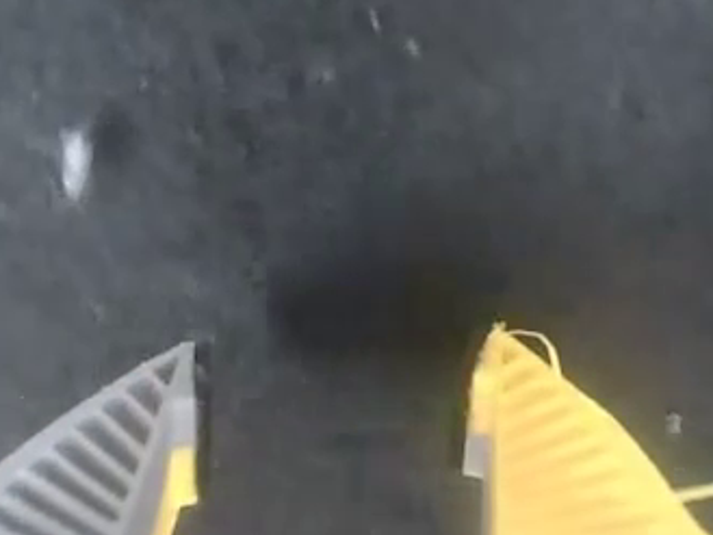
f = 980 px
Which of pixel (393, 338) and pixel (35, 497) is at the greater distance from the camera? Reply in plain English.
Pixel (393, 338) is the more distant one.

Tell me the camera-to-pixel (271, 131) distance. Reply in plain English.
Approximately 113 mm.

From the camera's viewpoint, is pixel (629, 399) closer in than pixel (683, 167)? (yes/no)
No

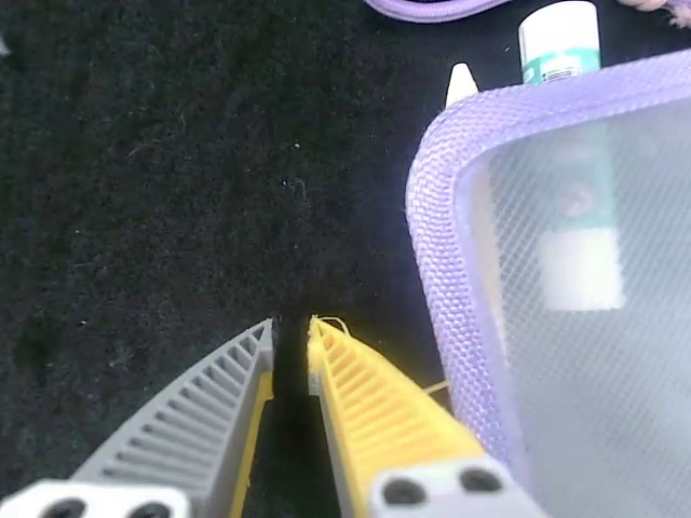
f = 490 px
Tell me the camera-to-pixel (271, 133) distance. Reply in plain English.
Approximately 156 mm.

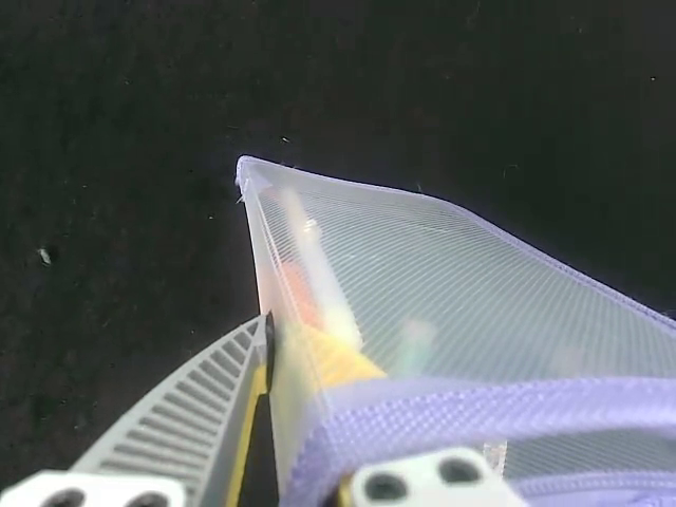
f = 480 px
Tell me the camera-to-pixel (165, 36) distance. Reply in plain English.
Approximately 254 mm.

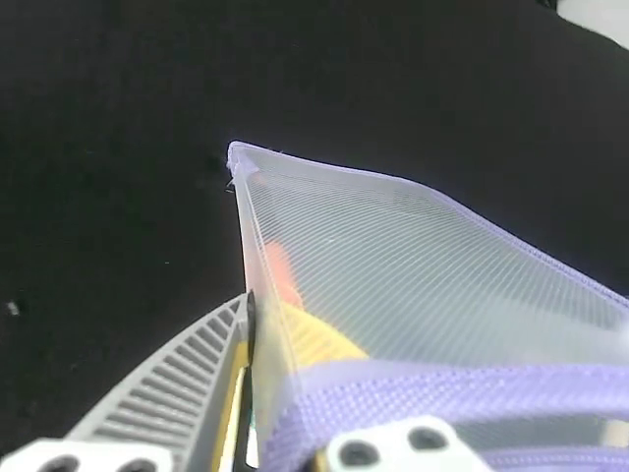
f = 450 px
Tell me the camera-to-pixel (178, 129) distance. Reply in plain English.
Approximately 291 mm.

